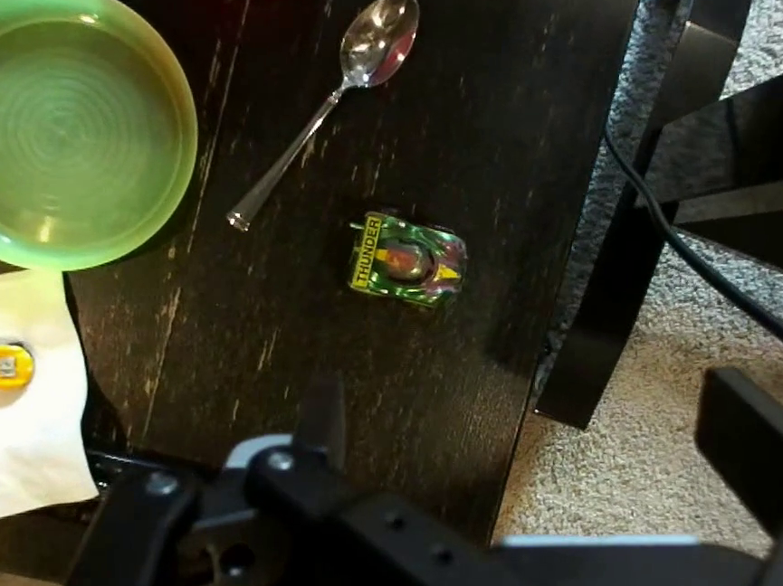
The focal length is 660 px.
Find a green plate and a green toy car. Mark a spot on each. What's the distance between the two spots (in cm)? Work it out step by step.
Green plate: pixel (46, 117), depth ≈ 45.9 cm
Green toy car: pixel (408, 263), depth ≈ 43.3 cm
Gap across the image ≈ 27.0 cm
Depth gap = 45.9 - 43.3 = 2.6 cm
Straight-line distance = sqrt(gap across the image^2 + depth gap^2) = sqrt(27.0^2 + 2.6^2) = 27.1 cm
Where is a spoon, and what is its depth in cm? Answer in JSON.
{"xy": [380, 33], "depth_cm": 45.7}
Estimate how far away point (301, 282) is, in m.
0.476
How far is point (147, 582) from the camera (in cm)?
8.6
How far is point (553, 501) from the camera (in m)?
0.923
